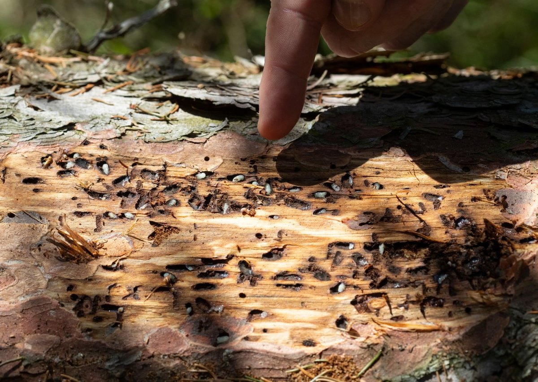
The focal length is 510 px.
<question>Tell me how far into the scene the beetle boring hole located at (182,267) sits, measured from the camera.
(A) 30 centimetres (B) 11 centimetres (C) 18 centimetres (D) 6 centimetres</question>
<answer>(C)</answer>
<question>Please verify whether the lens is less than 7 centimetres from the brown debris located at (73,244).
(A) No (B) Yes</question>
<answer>(A)</answer>
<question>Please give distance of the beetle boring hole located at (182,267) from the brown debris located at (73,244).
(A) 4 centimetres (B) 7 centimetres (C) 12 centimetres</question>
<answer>(A)</answer>
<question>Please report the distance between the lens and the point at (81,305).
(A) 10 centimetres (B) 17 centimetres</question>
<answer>(B)</answer>
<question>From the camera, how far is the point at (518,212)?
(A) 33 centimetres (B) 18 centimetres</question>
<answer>(B)</answer>
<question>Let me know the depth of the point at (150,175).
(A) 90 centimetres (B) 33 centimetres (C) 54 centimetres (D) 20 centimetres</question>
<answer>(D)</answer>
